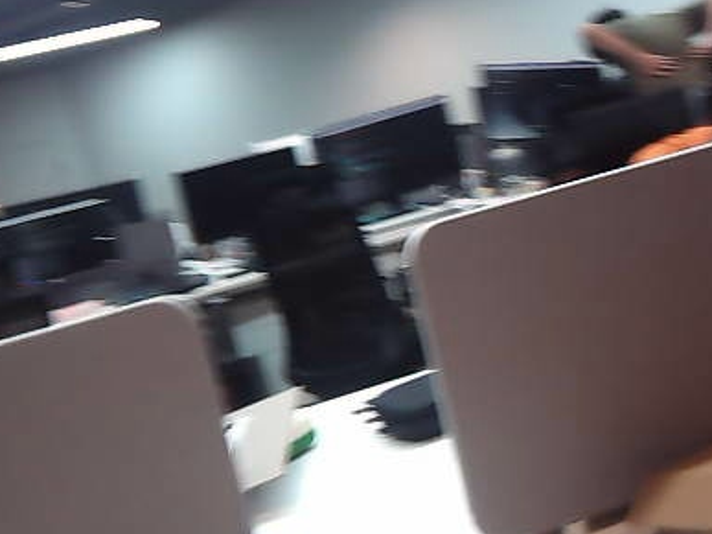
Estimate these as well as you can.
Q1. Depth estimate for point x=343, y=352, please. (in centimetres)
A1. 281.5 cm

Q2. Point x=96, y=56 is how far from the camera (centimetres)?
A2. 553.4 cm

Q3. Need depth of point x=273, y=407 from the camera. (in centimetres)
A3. 132.6 cm

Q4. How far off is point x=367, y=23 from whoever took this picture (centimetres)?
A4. 541.5 cm

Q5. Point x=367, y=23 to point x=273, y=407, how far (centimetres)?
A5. 447.5 cm

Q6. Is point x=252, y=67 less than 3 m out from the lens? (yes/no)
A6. no

